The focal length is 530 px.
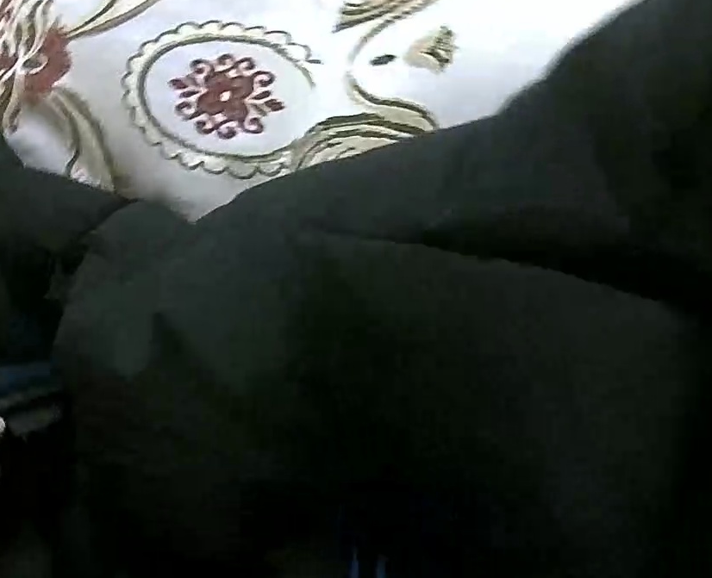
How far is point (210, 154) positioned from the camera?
18.2 cm

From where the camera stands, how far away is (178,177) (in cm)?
18.3

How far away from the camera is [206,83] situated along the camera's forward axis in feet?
0.60

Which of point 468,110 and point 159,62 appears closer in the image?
point 468,110

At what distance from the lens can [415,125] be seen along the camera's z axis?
0.402 ft

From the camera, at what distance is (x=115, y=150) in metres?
0.18

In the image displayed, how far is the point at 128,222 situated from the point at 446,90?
9.9 centimetres

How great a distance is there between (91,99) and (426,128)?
5.56 inches

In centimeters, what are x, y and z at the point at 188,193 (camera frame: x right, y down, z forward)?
(-6.0, -3.6, 18.3)

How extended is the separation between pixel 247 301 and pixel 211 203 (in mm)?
81

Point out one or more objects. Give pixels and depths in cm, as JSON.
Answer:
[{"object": "bedspread", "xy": [229, 90], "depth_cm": 18.2}, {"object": "jacket", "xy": [540, 350], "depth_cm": 8.5}]

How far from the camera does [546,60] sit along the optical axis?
0.10 metres

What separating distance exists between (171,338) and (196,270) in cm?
1.7

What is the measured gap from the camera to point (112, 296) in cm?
13.4

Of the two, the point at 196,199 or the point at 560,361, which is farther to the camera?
the point at 196,199

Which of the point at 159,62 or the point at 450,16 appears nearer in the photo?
the point at 450,16

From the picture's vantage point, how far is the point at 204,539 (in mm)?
108

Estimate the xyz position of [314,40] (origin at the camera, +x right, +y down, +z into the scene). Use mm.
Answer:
(-15, -92, 180)
